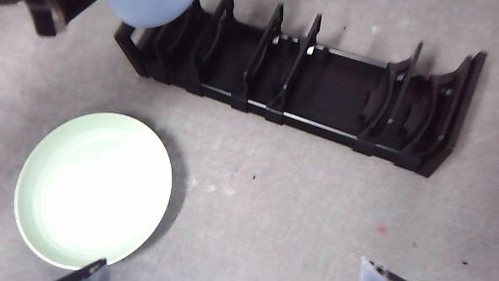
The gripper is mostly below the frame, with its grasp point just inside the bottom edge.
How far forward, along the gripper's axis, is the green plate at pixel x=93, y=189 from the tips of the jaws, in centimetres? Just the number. 34.6
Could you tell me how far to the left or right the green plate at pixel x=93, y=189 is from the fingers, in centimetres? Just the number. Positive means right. -19.1
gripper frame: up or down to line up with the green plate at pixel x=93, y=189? down
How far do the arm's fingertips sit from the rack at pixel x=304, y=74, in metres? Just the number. 0.412
